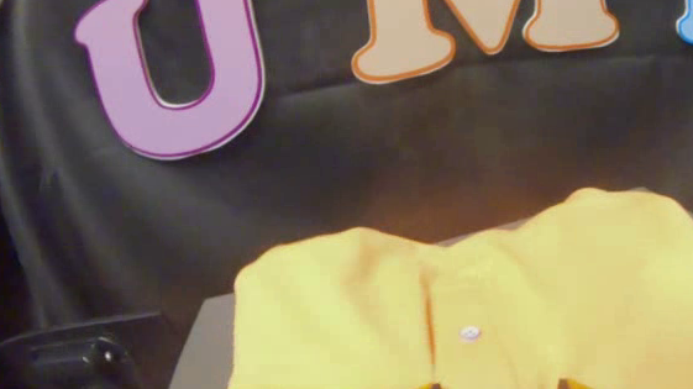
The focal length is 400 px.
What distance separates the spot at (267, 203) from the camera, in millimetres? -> Approximately 525 millimetres.
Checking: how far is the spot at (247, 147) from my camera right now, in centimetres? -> Estimated at 49.4 centimetres.
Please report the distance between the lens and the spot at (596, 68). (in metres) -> I'd say 0.418 metres.
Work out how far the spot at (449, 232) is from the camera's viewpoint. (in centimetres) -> The camera is 52.6 centimetres from the spot at (449, 232).
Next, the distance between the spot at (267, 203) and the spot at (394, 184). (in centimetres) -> Estimated: 16.8 centimetres.
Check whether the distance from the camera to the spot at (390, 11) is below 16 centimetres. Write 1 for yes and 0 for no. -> 0
